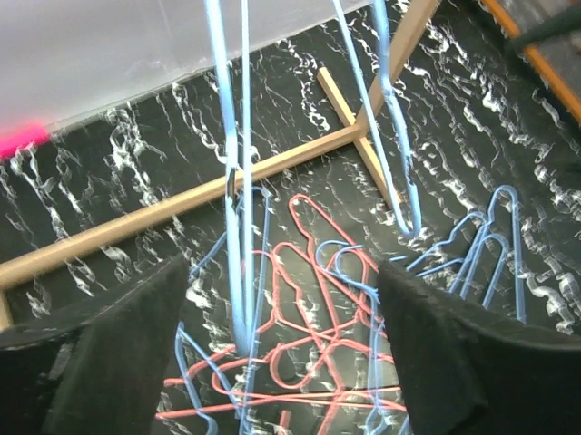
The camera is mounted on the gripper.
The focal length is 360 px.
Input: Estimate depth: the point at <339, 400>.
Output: Approximately 0.49m
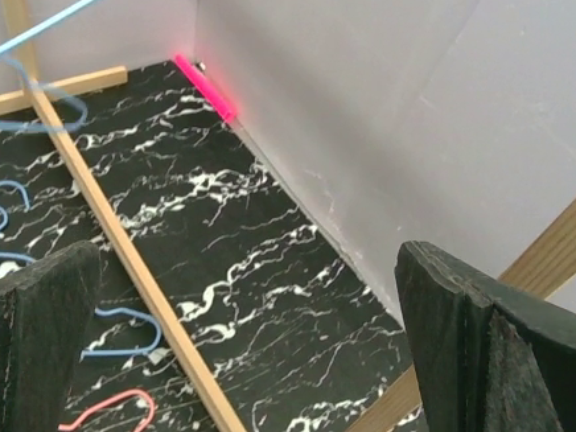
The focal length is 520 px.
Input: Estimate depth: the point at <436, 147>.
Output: Approximately 0.51m
